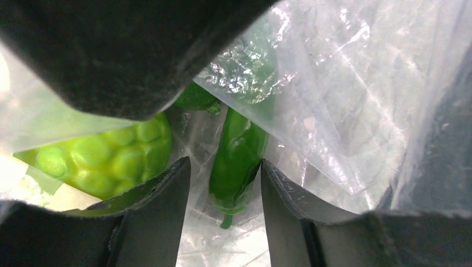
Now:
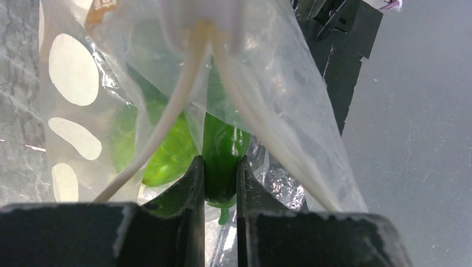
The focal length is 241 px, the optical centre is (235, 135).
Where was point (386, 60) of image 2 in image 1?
out of view
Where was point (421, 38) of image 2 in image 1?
out of view
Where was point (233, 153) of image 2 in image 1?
moved
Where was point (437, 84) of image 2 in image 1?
out of view
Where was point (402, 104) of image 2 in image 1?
out of view
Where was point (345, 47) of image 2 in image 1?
out of view
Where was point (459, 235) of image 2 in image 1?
out of view
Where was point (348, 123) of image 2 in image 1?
out of view
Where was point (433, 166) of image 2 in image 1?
out of view
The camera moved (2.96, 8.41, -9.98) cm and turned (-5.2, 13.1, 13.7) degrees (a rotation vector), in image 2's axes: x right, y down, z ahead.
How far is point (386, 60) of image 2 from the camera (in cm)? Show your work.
In image 1: out of view, so can't triangulate
Depth by eye: about 33.6 cm
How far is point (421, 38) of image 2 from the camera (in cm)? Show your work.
In image 1: out of view, so can't triangulate
Depth by eye: about 35.1 cm
